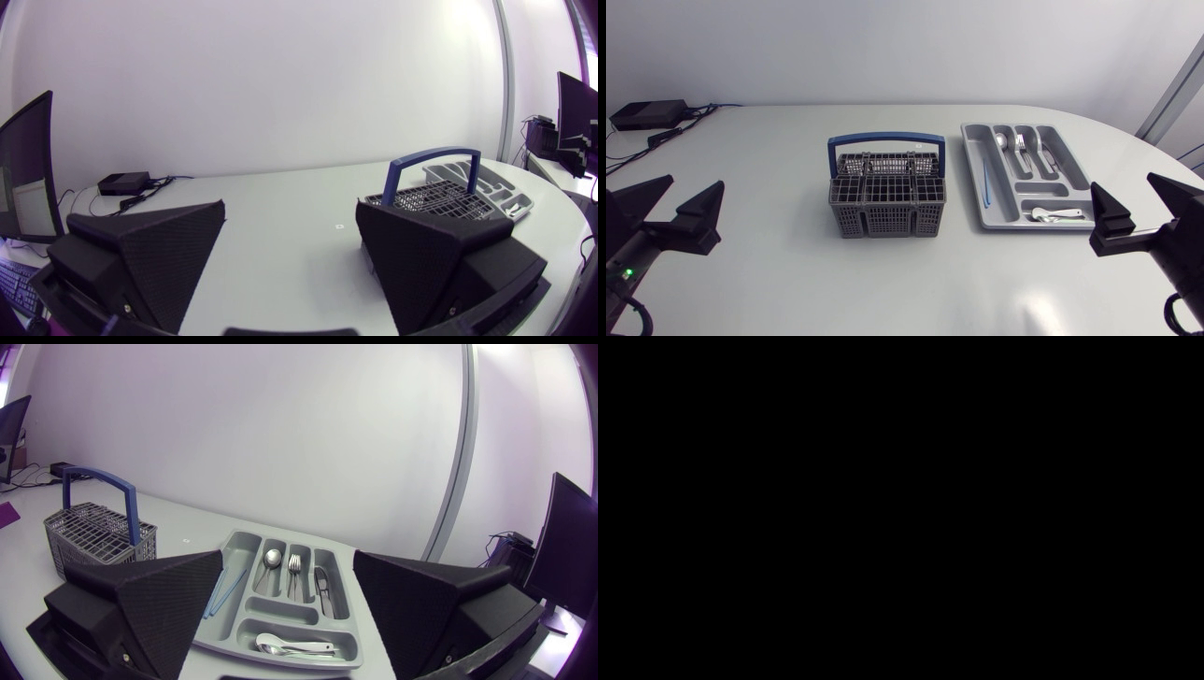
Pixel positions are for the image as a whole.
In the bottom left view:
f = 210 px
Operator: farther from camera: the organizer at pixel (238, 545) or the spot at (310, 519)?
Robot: spot at (310, 519)
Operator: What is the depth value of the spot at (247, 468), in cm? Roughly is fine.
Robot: 76
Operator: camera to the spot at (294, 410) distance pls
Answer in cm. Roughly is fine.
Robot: 71
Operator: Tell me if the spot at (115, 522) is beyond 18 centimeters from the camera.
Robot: Yep
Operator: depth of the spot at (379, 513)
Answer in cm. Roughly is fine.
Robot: 81
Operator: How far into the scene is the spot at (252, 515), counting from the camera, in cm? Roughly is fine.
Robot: 81
